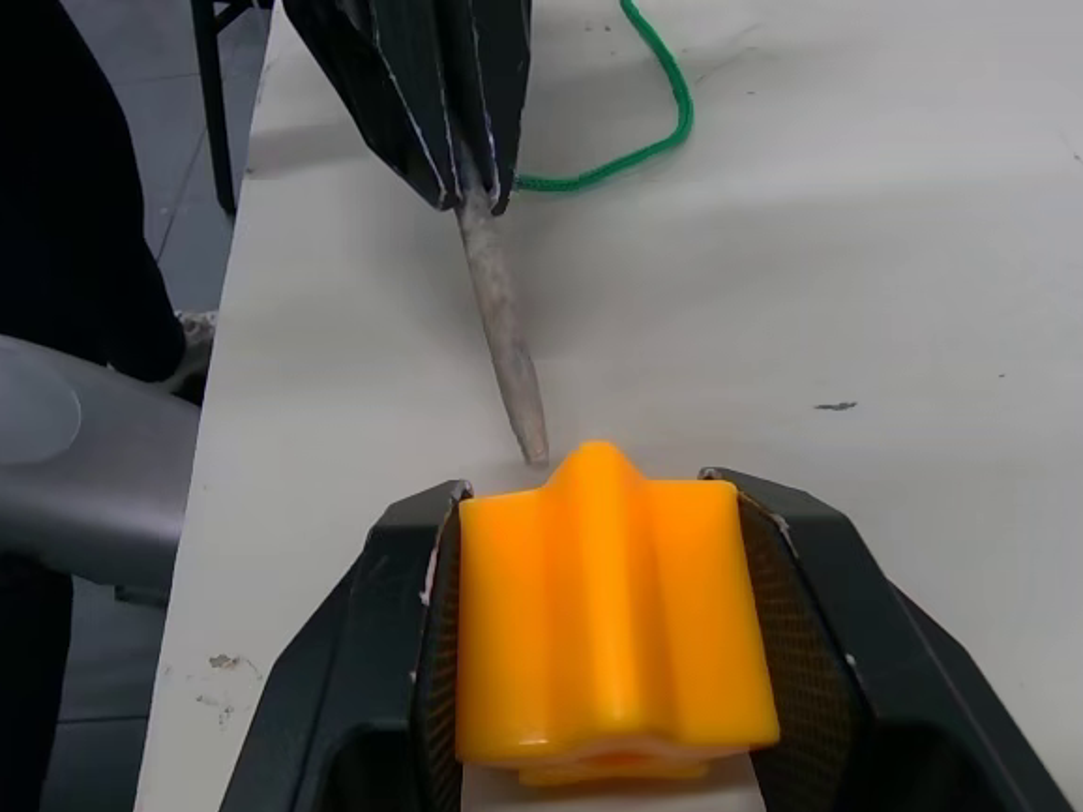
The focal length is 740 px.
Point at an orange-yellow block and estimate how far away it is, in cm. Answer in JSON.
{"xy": [613, 651], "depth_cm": 6.9}
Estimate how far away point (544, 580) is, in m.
0.080
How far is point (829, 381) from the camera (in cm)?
11.4
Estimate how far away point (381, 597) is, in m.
0.068
